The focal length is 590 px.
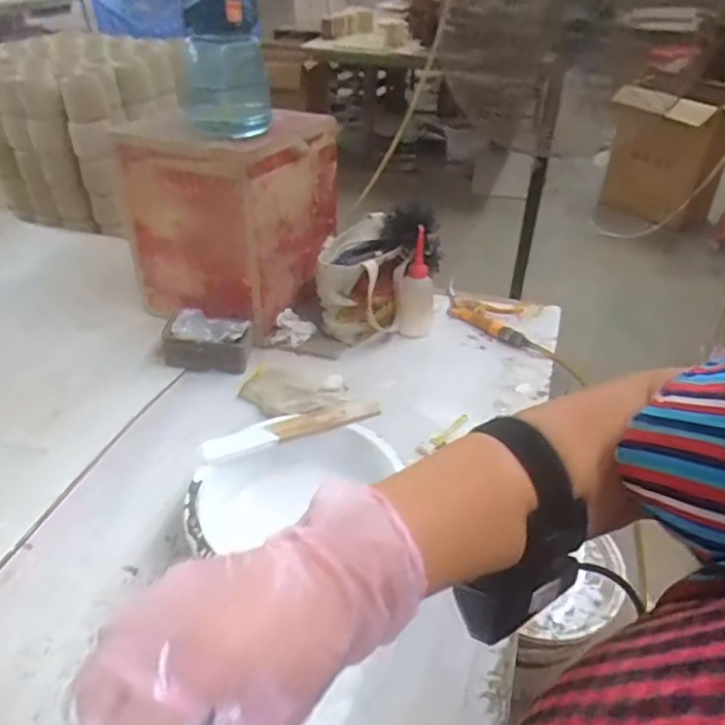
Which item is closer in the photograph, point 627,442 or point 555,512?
point 627,442

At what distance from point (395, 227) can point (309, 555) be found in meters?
0.788

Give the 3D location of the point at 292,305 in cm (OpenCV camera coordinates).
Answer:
(-11.6, -9.4, 98.0)

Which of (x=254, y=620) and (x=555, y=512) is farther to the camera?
(x=555, y=512)

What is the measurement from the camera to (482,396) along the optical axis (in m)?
0.856

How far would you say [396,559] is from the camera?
248mm

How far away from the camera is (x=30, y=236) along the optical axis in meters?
1.194

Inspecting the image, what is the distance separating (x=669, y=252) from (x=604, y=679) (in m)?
2.686

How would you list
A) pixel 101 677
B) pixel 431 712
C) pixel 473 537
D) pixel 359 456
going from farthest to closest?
pixel 359 456
pixel 431 712
pixel 473 537
pixel 101 677

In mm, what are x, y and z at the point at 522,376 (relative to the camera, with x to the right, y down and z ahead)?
(242, 21, 901)

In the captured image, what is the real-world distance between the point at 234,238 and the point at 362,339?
26.0cm

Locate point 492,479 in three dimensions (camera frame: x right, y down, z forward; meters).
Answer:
(0.063, 0.057, 0.291)

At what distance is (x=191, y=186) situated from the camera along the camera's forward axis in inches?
32.78

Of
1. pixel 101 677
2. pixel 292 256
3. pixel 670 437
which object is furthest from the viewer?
pixel 292 256

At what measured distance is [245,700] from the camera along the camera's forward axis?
0.207 m

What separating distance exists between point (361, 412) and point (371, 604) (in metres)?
0.440

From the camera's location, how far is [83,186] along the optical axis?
2.224 m

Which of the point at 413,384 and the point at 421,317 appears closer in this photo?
the point at 413,384

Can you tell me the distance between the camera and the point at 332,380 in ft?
2.930

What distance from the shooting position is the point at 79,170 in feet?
7.240

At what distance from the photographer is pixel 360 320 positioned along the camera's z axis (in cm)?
95.5

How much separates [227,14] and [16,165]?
1.930m

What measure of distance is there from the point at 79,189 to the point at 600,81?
217.9 centimetres
